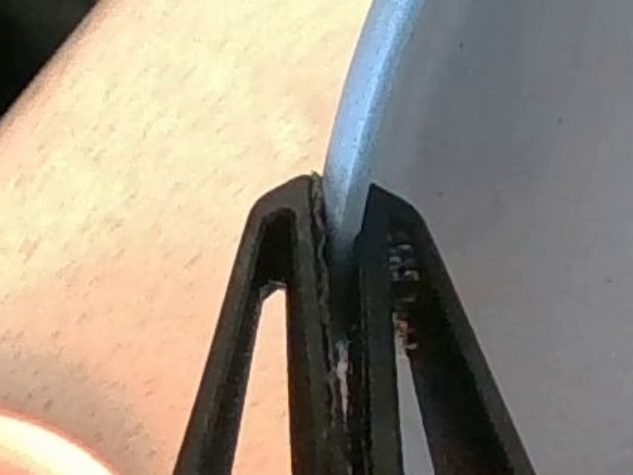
camera range to the spot at pixel (30, 415): 44.0 centimetres.
closer one (the spot at pixel (15, 450), the spot at pixel (193, 88)): The spot at pixel (15, 450).
d(the spot at pixel (18, 286), the spot at pixel (30, 415)): 6.1 centimetres.
the spot at pixel (105, 306) camera distance: 46.0 centimetres.
the spot at pixel (3, 118) depth estimate: 45.5 centimetres.
